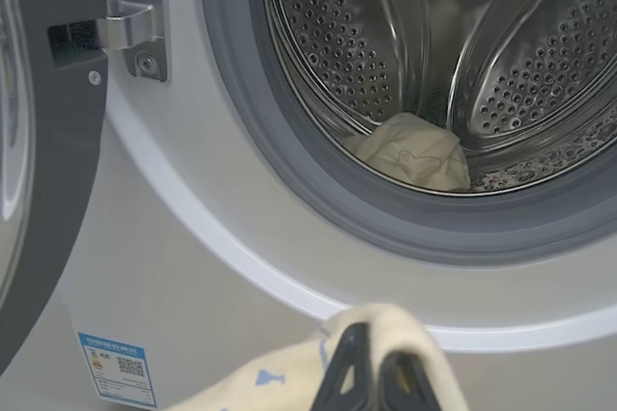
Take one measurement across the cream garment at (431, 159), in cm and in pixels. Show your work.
True size ≈ 12.3 cm
Edges: (373, 132), (469, 177)
Apparent size = √((469 − 373)² + (177 − 132)²) = 106 px
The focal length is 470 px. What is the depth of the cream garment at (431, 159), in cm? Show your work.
Depth = focal length × true size / apparent size = 470 × 12.3 / 106 = 54.5 cm
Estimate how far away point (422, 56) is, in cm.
55.9
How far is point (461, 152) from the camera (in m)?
0.555
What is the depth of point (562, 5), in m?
0.504
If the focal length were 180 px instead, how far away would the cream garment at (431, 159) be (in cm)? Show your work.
Depth = focal length × true size / apparent size = 180 × 12.3 / 106 = 20.9 cm
